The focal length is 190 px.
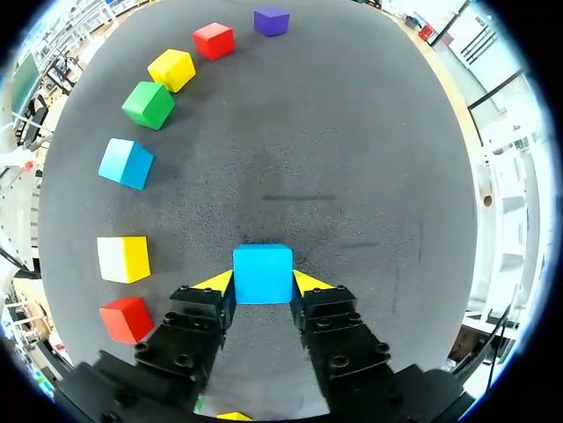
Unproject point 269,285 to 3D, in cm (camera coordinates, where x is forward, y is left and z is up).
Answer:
(8.5, 0.0, -3.9)

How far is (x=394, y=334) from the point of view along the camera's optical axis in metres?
0.116

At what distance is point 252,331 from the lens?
0.114m

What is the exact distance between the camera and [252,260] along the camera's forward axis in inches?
3.43

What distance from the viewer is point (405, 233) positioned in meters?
0.128

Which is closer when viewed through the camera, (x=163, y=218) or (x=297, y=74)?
(x=163, y=218)

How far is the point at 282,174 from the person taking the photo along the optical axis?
0.129 metres

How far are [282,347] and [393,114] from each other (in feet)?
0.776

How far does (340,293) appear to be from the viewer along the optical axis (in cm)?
7.6

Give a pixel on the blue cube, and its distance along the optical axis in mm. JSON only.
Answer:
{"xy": [262, 273], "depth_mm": 85}

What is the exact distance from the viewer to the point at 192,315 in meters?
0.066

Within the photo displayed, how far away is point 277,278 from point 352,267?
0.227ft

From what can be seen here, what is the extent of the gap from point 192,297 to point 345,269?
104 mm

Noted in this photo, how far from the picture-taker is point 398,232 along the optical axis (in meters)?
0.128

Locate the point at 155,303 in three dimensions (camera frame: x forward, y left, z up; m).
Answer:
(0.111, 0.090, -0.077)

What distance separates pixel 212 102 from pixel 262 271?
0.134 metres

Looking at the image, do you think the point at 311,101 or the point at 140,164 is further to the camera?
the point at 311,101
